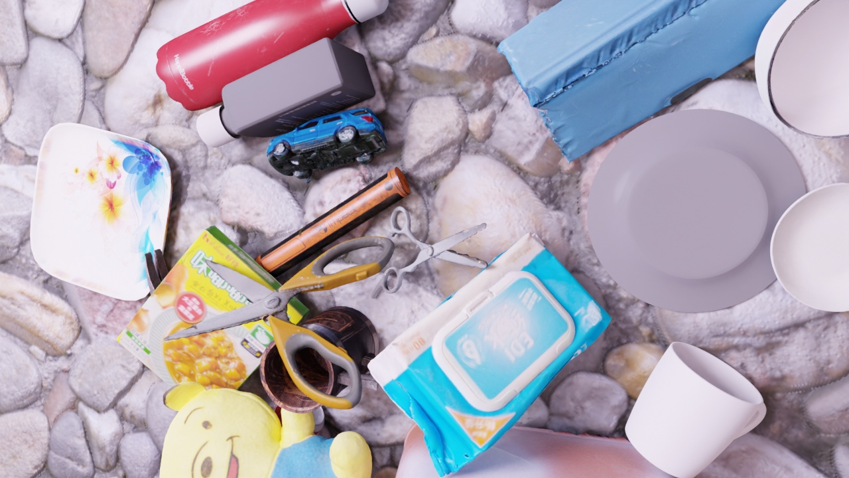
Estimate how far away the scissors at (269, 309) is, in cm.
54.4
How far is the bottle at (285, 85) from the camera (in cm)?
59.6
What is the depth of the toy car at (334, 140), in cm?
60.3
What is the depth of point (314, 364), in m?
0.552
